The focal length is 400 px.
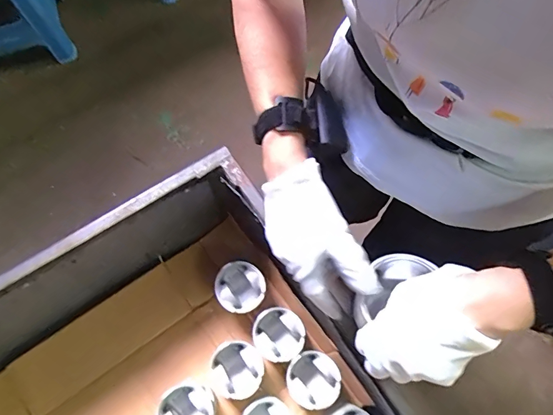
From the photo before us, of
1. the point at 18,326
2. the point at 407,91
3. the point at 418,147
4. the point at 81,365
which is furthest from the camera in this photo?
the point at 81,365

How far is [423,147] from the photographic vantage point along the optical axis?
0.368 m

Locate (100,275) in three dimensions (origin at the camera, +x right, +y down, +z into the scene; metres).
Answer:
(-0.309, 0.119, 0.703)

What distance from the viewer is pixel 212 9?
5.544ft

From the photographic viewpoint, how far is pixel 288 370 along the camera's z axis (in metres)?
0.701

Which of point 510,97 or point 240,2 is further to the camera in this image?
point 240,2

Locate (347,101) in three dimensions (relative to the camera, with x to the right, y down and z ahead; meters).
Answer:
(0.076, -0.114, 0.432)

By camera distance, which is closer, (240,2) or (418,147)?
(418,147)

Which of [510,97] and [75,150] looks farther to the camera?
[75,150]

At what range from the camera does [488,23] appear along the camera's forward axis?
0.714ft

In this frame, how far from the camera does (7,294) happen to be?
22.33 inches

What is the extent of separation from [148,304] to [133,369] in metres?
0.120

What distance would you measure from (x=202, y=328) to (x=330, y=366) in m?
0.249

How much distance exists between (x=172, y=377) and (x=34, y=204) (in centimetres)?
86.3

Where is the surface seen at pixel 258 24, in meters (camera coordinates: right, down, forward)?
(-0.018, -0.182, 0.400)

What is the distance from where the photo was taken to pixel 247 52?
408mm

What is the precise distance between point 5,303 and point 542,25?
69.1 centimetres

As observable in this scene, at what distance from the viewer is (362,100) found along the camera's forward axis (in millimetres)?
405

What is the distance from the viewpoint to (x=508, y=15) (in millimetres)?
209

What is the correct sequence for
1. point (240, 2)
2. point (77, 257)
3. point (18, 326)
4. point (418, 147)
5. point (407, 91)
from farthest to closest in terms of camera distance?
point (18, 326)
point (77, 257)
point (240, 2)
point (418, 147)
point (407, 91)

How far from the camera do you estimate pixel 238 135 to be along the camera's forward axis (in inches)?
56.11

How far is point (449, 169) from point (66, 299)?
64.6 centimetres

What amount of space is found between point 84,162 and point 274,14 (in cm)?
120.2
